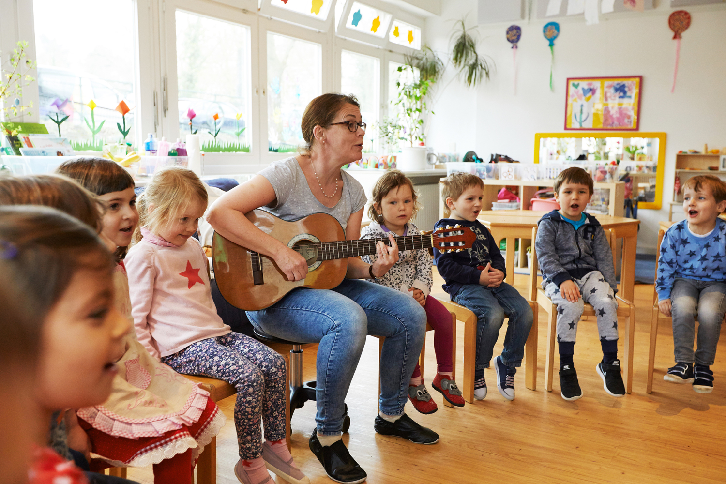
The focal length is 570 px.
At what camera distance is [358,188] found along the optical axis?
1989mm

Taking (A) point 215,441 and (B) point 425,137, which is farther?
(B) point 425,137

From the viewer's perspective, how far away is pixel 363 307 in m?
1.80

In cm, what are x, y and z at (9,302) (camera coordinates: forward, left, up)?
(46, 29, -5)

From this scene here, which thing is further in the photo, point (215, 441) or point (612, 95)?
point (612, 95)

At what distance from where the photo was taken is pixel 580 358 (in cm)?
273

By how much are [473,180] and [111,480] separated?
70.2 inches

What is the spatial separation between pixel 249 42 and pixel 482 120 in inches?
125

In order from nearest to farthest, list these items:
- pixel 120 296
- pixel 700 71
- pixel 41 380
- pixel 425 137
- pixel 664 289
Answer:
1. pixel 41 380
2. pixel 120 296
3. pixel 664 289
4. pixel 700 71
5. pixel 425 137

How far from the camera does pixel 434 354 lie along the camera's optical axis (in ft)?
9.21

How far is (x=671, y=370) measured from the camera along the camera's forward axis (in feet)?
7.88

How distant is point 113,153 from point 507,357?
7.47 feet

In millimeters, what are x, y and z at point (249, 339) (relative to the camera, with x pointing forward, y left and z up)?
(1574, 315, -270)

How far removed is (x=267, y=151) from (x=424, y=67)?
2.75 meters

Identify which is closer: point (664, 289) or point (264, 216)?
point (264, 216)

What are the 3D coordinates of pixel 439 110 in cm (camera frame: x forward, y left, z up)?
(663, -90, 154)

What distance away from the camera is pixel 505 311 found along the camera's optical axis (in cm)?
228

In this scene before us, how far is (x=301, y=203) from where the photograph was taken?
1828 mm

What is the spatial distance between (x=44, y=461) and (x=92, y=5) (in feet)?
10.7

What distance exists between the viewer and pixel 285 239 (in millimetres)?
1780

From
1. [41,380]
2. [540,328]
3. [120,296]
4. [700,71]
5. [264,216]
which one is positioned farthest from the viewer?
[700,71]

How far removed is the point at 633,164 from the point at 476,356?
14.5 feet

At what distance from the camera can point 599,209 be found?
4258mm
